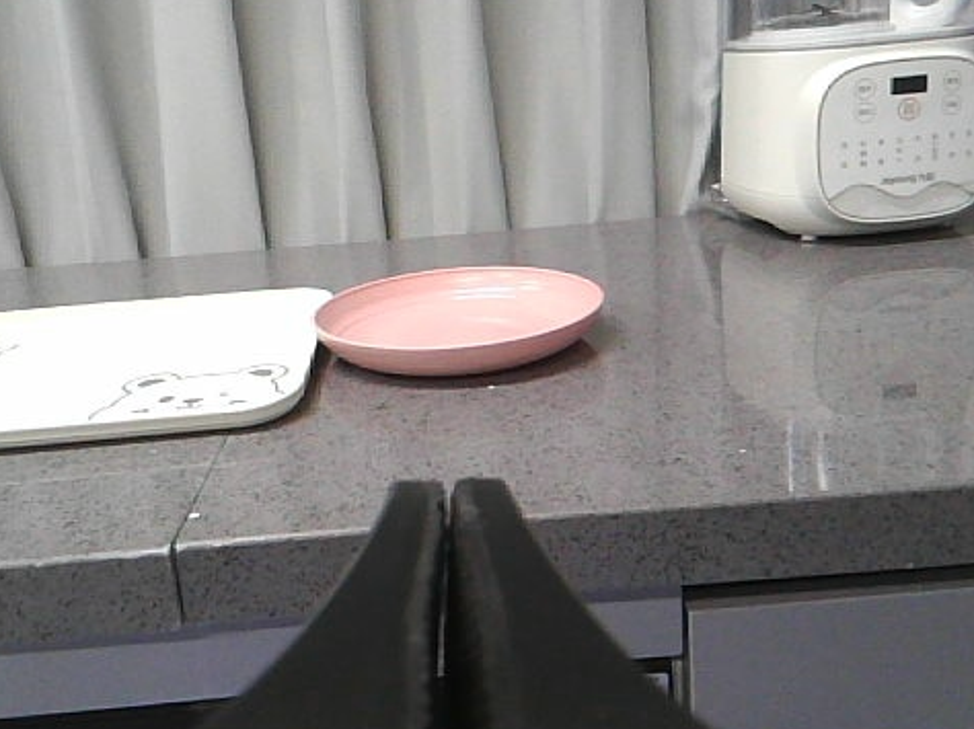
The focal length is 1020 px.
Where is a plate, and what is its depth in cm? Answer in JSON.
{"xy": [461, 319], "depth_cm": 72.9}
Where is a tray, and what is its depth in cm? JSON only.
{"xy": [21, 370], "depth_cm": 69.8}
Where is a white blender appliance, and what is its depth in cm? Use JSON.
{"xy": [851, 68], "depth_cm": 82.3}
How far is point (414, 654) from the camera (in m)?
0.080
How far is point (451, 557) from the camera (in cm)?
9.8
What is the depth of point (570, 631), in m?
0.084
